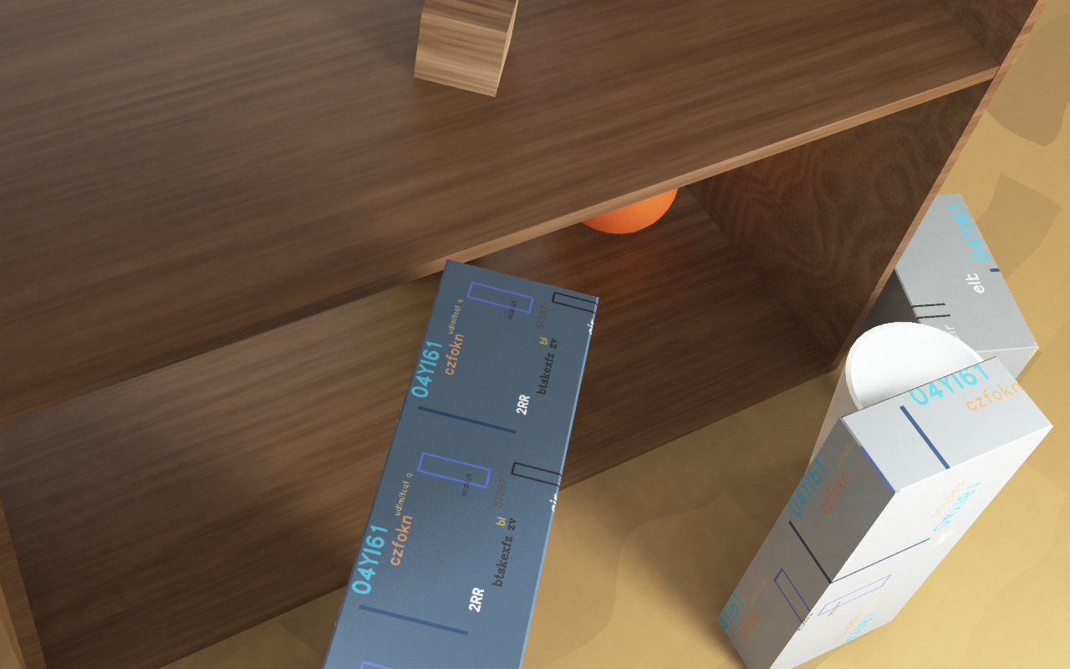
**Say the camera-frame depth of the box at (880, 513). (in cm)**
57.5 centimeters

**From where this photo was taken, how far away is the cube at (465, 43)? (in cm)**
56.2 centimeters

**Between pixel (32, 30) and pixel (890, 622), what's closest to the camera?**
pixel (32, 30)

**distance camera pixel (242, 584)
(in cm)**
69.3 centimeters

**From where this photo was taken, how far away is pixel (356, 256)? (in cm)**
51.8 centimeters

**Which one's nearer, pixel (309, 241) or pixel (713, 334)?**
pixel (309, 241)

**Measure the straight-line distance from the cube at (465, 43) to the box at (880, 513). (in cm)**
25.7 centimeters

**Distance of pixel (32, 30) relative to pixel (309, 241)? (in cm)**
15.3 centimeters

